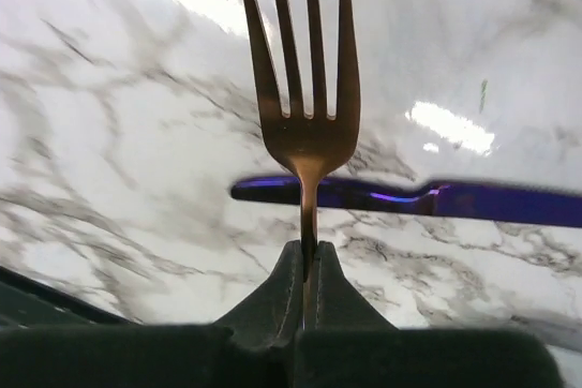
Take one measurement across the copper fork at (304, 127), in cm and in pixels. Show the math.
Real size ≈ 2.7 cm
Opposite edges: (263, 133), (359, 120)
Size in the image = √((359 − 263)² + (133 − 120)²) = 97 px
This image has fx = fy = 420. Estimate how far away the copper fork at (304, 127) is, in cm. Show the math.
Depth = focal length × real size / size in the image = 420 × 2.7 / 97 = 11.7 cm
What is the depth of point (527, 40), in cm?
16.1
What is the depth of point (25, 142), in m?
0.231
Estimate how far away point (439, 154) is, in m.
0.193
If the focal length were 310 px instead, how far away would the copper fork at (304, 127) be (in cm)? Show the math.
Depth = focal length × real size / size in the image = 310 × 2.7 / 97 = 8.6 cm
